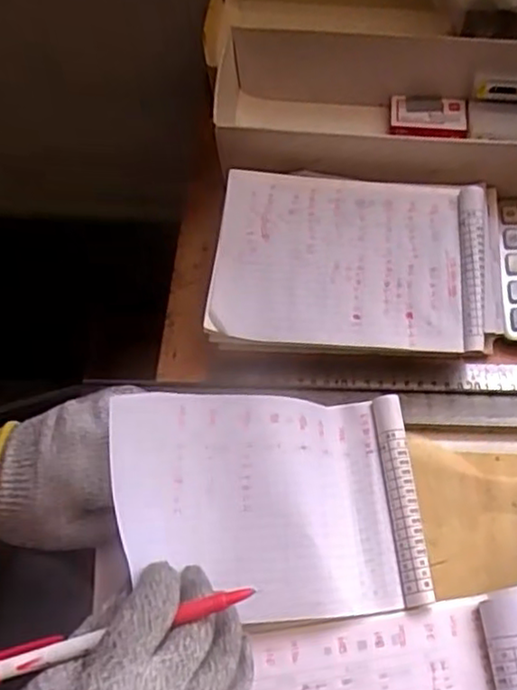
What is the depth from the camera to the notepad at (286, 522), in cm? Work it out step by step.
Opposite edges: (96, 552), (427, 552)
Actual span parallel to the image plane: about 19.9 cm
Span in pixels = 427 - 96 = 331 px
Focal length: about 670 px
Distance = focal length * actual span / span in pixels = 670 * 19.9 / 331 = 40.3 cm
